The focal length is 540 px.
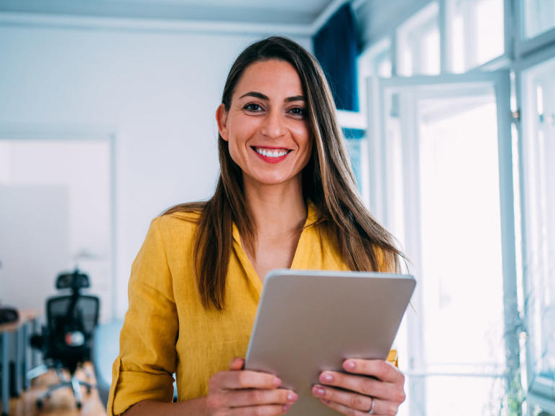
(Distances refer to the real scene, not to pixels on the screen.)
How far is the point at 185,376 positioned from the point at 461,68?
2630 millimetres

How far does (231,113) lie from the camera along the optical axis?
117 centimetres

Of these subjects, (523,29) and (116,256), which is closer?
(523,29)

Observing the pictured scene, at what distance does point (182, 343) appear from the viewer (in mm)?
1067

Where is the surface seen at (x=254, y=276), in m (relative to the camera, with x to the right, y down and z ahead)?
(-0.05, 0.14, 1.09)

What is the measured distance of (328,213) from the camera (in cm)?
121

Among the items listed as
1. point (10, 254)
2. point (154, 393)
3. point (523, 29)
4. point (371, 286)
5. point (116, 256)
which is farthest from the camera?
point (10, 254)

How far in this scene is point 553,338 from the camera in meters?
2.43

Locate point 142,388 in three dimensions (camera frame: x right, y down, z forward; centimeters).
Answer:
(-26, 35, 105)

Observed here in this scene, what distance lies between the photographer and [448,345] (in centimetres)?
266

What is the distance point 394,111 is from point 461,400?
168 centimetres

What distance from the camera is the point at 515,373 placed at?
2.35 meters

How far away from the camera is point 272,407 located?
857 mm

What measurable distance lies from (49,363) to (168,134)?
10.9 ft

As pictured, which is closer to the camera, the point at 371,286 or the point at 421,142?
the point at 371,286

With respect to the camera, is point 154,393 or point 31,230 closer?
point 154,393

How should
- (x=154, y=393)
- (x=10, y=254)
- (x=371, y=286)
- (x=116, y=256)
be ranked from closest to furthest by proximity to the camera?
(x=371, y=286)
(x=154, y=393)
(x=116, y=256)
(x=10, y=254)

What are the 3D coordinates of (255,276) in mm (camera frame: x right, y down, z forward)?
(-45, 139, 1096)

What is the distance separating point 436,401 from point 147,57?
3396 mm

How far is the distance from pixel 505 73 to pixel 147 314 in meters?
2.15

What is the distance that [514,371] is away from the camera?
2.36 meters

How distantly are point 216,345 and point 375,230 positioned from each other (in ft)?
1.39

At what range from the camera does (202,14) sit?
179 inches
